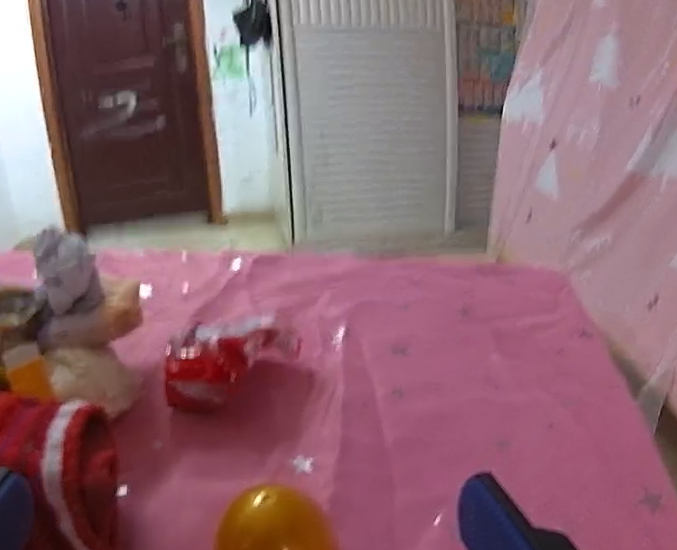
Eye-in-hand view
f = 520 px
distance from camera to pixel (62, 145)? 2.471 m
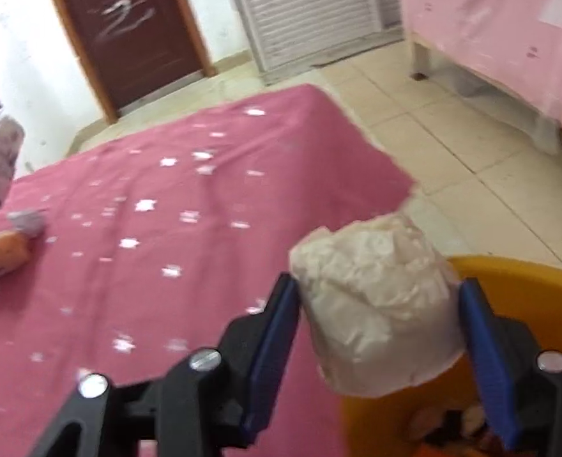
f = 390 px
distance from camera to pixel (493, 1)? 0.984 m
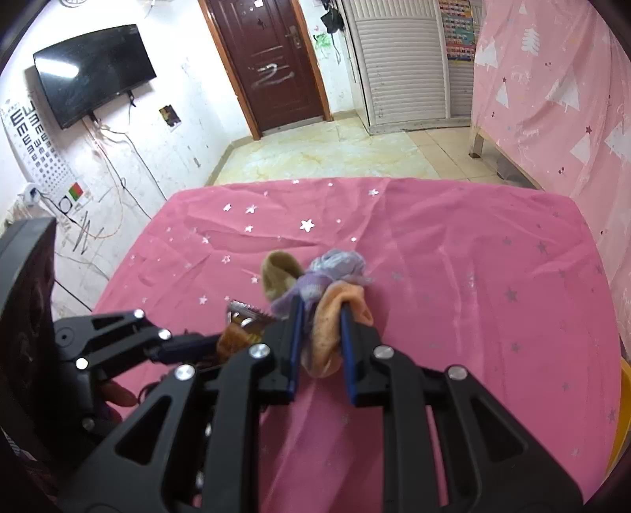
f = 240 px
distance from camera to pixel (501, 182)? 1.218 m
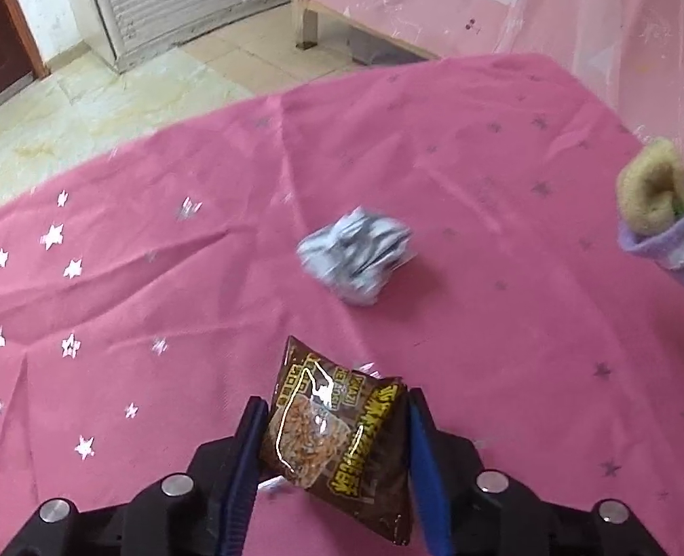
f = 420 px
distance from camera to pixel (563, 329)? 0.160 m
